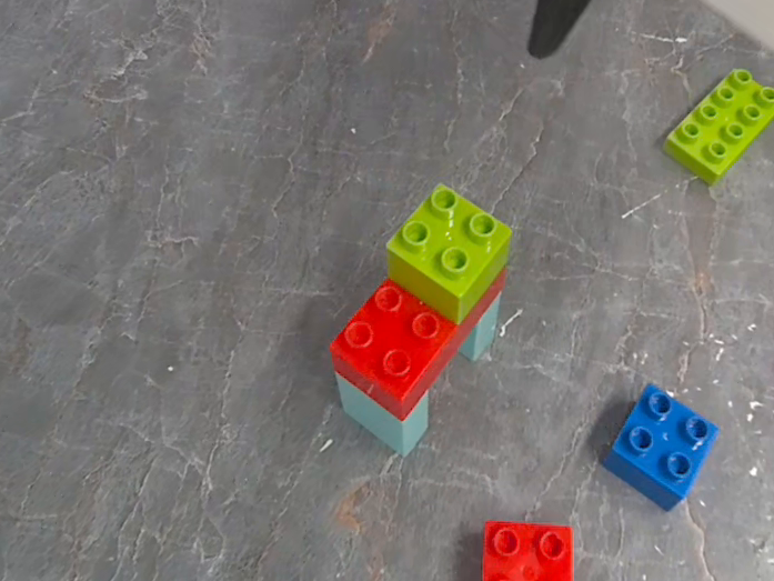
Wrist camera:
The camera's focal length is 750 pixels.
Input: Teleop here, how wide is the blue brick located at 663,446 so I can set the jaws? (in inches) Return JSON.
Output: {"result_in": 1.3}
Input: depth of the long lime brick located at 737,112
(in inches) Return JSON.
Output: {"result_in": 15.0}
